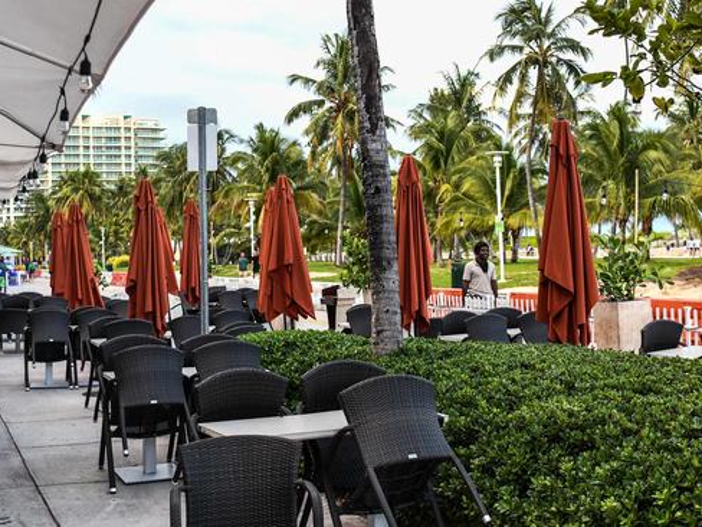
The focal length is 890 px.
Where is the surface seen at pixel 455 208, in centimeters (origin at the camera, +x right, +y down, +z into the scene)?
(546, -290, 4671)

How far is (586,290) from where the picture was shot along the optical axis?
7522 millimetres

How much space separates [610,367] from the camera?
627 centimetres

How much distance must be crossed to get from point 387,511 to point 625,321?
827 cm

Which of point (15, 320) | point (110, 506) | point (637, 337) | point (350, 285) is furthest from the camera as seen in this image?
point (350, 285)

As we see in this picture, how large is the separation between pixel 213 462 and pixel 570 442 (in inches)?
68.9

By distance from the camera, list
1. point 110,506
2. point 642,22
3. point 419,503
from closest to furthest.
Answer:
point 642,22, point 419,503, point 110,506

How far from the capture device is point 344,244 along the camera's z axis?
1714 cm

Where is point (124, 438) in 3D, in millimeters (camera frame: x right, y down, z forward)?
(-1664, 1283, 6516)

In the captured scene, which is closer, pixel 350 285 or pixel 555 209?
pixel 555 209

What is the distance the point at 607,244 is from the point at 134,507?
8.57 metres

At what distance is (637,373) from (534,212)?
38410 millimetres

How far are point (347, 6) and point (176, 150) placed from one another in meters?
72.6

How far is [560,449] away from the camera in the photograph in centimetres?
434

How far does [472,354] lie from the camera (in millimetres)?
7144

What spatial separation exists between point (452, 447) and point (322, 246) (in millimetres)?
59724

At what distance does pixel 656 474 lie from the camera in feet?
11.6

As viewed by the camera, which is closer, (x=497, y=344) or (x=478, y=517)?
(x=478, y=517)

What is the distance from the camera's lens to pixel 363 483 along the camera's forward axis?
15.3ft

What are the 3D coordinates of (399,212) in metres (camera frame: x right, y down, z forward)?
(0.52, -0.55, 9.59)

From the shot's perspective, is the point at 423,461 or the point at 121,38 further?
the point at 121,38

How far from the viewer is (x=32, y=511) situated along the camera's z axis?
606 centimetres

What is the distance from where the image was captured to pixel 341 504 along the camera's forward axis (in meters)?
4.94
